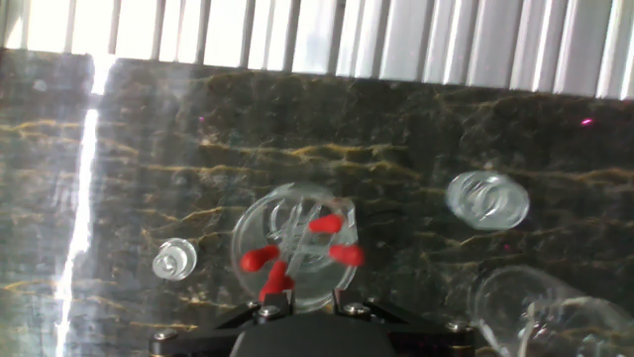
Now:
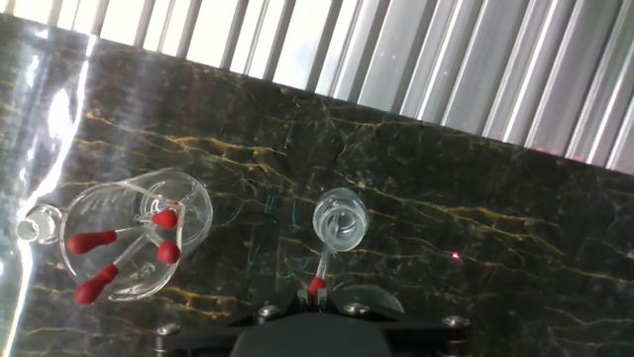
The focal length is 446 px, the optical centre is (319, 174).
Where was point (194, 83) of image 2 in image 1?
[304, 94]
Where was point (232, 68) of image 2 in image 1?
[338, 73]
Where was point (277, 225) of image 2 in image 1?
[409, 221]
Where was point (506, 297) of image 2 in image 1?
out of view
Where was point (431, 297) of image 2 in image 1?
[579, 268]
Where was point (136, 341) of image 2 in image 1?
out of view
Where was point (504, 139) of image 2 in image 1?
[622, 97]
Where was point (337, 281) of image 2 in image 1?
[480, 267]
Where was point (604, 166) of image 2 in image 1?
out of view
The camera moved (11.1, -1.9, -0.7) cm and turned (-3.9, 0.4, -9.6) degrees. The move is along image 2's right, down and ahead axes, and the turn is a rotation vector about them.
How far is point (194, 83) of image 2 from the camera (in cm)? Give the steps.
In image 1: (304, 94)
Lens distortion: small
With the camera's turn undone = (304, 94) rotated by (3.9, -0.4, 9.6) degrees = (317, 61)
Parallax in x = 317 - 194 = 123 px
Pixels from centre = 317 - 319 = -2 px
Depth = (focal length * move right - pixels from centre * move ahead) / parallax = (446 * 11.1 - (-2) * (-0.7)) / 123 = (4950.6 - 1.4) / 123 = 4949.2 / 123 = 40.2 cm
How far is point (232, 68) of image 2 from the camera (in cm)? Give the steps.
In image 1: (338, 73)
Lens distortion: small
With the camera's turn undone = (338, 73) rotated by (3.9, -0.4, 9.6) degrees = (355, 45)
Parallax in x = 355 - 232 = 123 px
Pixels from centre = 355 - 319 = 36 px
Depth = (focal length * move right - pixels from centre * move ahead) / parallax = (446 * 11.1 - 36 * (-0.7)) / 123 = (4950.6 - (-25.2)) / 123 = 4975.8 / 123 = 40.5 cm
